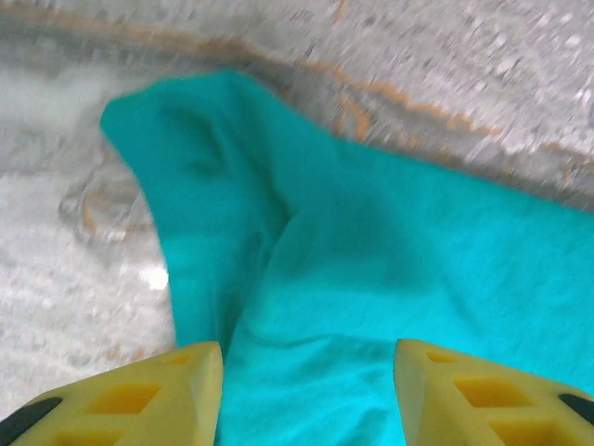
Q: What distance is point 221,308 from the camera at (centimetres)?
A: Roughly 12.7 cm.
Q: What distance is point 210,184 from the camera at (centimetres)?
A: Roughly 11.3 cm.
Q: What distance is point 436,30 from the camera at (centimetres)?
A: Roughly 10.7 cm.
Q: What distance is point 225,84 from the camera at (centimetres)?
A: Roughly 10.2 cm.
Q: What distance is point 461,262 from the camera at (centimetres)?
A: Roughly 12.1 cm.
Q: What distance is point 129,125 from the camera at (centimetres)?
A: Roughly 10.4 cm.
